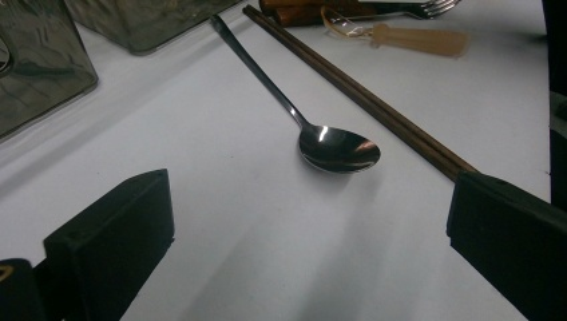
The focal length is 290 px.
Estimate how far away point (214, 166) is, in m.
0.155
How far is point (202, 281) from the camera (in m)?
0.120
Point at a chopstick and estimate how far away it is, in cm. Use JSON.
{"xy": [429, 149], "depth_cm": 17.8}
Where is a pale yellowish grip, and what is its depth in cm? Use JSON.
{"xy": [443, 43], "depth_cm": 23.9}
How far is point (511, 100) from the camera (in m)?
0.224
